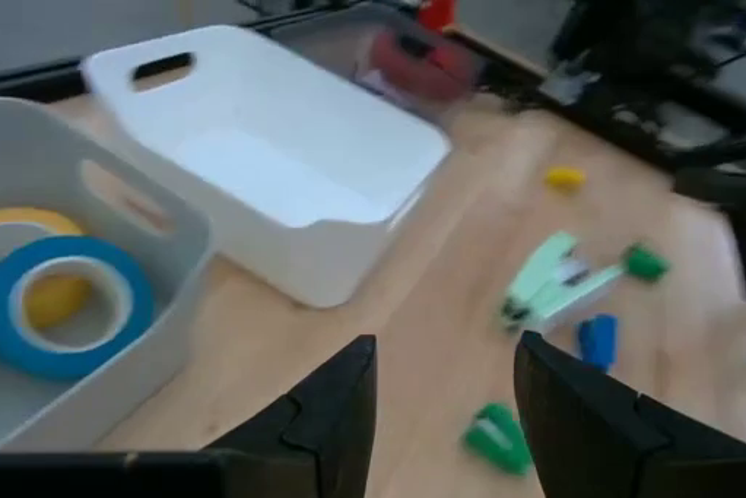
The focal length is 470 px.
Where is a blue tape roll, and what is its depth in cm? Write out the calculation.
Location: (60, 254)
Endpoints: (66, 237), (66, 378)
Apparent size = 378 − 237 = 141 px
True size ≈ 6.1 cm
Depth = focal length × true size / apparent size = 470 × 6.1 / 141 = 20.3 cm
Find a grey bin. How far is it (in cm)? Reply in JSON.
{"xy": [8, 154], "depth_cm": 22.9}
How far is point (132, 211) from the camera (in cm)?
23.4
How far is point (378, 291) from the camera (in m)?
0.320
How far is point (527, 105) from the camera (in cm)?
64.3
